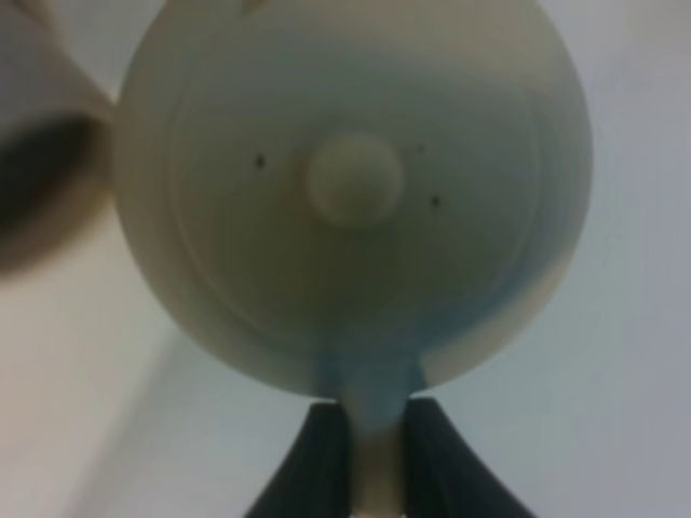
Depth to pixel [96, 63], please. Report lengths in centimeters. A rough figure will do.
approx. 20 cm

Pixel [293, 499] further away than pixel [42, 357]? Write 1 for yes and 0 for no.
0

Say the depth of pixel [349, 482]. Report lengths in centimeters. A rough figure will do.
approx. 10 cm

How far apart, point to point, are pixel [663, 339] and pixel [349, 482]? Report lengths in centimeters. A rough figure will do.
approx. 27 cm

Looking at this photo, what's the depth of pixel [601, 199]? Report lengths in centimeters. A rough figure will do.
approx. 31 cm

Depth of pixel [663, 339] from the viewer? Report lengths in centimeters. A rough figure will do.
approx. 32 cm

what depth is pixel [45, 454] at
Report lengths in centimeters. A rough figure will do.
approx. 40 cm

